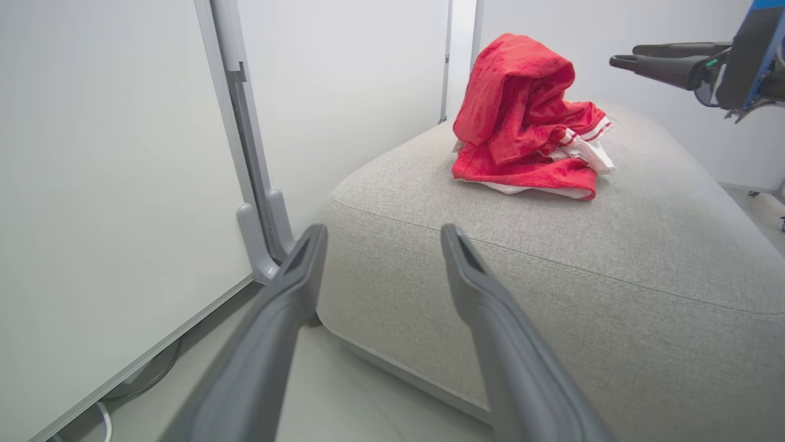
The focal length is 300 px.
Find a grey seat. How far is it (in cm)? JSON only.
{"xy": [639, 271], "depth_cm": 25.9}
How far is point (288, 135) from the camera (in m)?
0.673
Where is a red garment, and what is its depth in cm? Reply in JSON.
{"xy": [516, 115], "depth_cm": 32.6}
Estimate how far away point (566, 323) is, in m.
0.273
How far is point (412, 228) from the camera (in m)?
0.349
